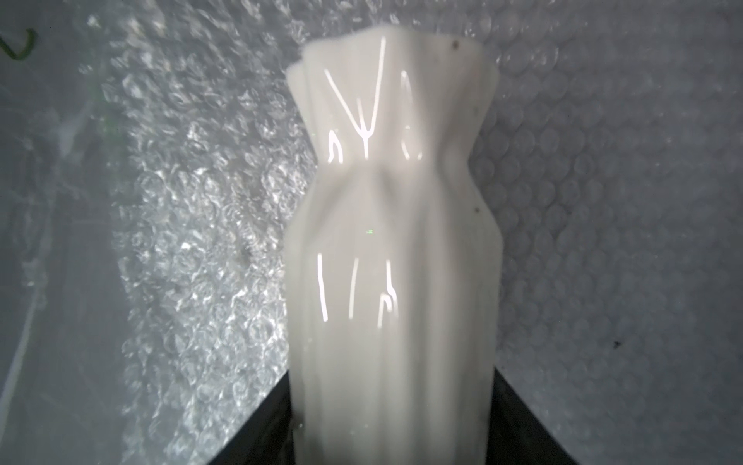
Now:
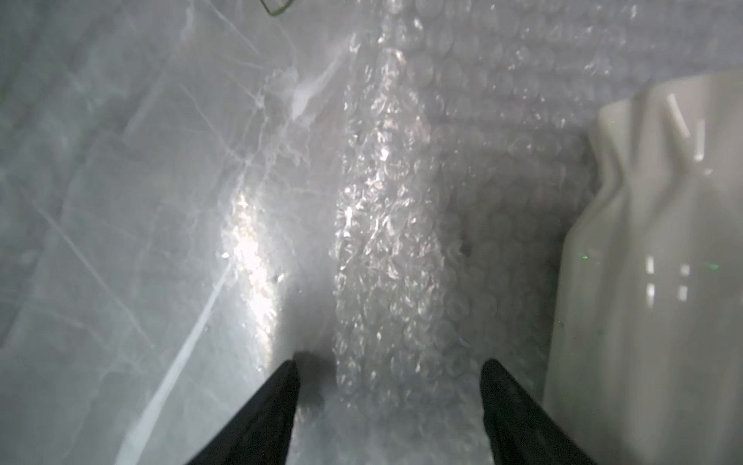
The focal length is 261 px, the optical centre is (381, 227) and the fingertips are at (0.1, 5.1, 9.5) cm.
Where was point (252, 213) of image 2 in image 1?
[45, 247]
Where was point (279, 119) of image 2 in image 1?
[50, 158]
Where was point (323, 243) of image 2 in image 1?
[116, 269]
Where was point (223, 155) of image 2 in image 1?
[7, 197]
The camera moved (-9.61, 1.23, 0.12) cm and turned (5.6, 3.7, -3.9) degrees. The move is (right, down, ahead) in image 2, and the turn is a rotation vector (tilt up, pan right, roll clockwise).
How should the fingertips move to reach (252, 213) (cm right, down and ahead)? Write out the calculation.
Same point in image 1: (45, 247)
Lens distortion: small
Without the rotation = (45, 247) rotated by (-5.6, -3.7, 3.9) degrees = (-9, 250)
Disparity in x = -9 - 252 = -261 px
Pixels from centre = -9 - 381 = -390 px
Depth = (focal length * move right - pixels from centre * move ahead) / disparity = (261 * (-9.61) - (-390) * 0.12) / (-261) = (-2508.21 - (-46.8)) / (-261) = -2461.41 / (-261) = 9.4 cm
Right of the camera = (x - centre x) * depth / focal length = (252 - 381) * 9.4 / 261 = -4.6 cm
Down from the camera = (y - centre y) * depth / focal length = (213 - 227) * 9.4 / 261 = -0.5 cm
From the fingertips = (right, down, depth) - fingertips = (-4.6, -0.5, 9.4) - (0.1, 5.1, 9.5) = (-4.7, -5.6, -0.1) cm
Between the fingers? no
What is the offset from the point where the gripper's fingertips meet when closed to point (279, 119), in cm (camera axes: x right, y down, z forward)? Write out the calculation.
Same point in image 1: (50, 158)
Lens distortion: small
Without the rotation = (50, 158) rotated by (-5.6, -3.7, 3.9) degrees = (17, 156)
Disparity in x = 17 - 279 = -262 px
Pixels from centre = 17 - 381 = -364 px
Depth = (focal length * move right - pixels from centre * move ahead) / disparity = (261 * (-9.61) - (-364) * 0.12) / (-262) = (-2508.21 - (-43.68)) / (-262) = -2464.53 / (-262) = 9.4 cm
Right of the camera ~ -3.7 cm
Down from the camera ~ -3.6 cm
From the fingertips = (right, down, depth) - fingertips = (-3.7, -3.6, 9.4) - (0.1, 5.1, 9.5) = (-3.8, -8.7, -0.1) cm
Between the fingers? no
